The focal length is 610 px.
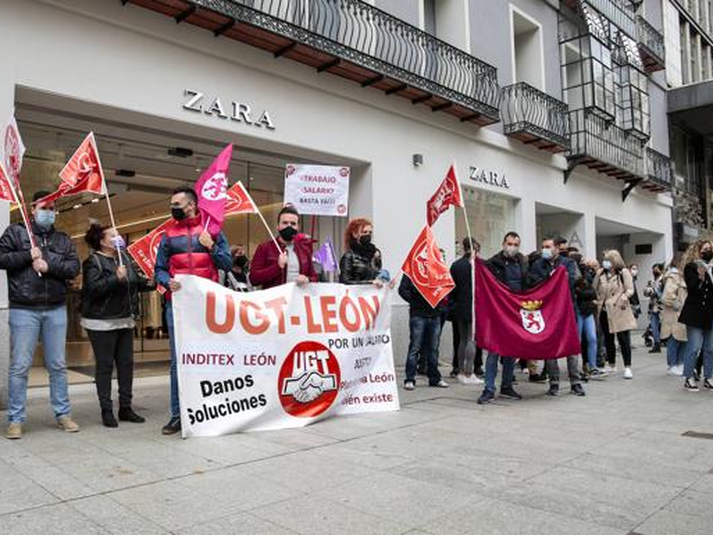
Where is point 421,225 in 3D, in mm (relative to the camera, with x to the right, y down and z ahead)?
(1308, -838, 12266)

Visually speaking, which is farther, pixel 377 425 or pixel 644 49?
pixel 644 49

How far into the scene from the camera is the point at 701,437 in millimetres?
5779

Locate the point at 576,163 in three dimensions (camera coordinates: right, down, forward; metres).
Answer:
(6.01, -2.86, 16.90)

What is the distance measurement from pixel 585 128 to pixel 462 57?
5.64 metres

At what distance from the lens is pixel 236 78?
29.9ft

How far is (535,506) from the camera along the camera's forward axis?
12.3 ft

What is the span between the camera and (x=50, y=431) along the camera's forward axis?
18.1 ft

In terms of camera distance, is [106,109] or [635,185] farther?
[635,185]

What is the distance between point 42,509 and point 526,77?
15834mm

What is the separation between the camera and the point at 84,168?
574 cm

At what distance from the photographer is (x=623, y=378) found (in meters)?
9.91

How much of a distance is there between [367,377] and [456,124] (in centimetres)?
816

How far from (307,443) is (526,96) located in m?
12.3

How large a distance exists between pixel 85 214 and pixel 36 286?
847cm

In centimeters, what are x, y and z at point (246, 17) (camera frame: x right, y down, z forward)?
(-157, -358, 862)

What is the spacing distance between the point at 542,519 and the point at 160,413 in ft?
14.4

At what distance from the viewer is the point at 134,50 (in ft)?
26.0

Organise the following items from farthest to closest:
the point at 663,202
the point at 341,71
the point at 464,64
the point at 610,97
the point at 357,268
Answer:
the point at 663,202 → the point at 610,97 → the point at 464,64 → the point at 341,71 → the point at 357,268

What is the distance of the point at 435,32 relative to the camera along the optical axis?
14.1 meters

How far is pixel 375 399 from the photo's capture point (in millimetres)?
6694

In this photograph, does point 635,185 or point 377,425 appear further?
point 635,185

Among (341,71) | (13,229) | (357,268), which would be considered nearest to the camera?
(13,229)
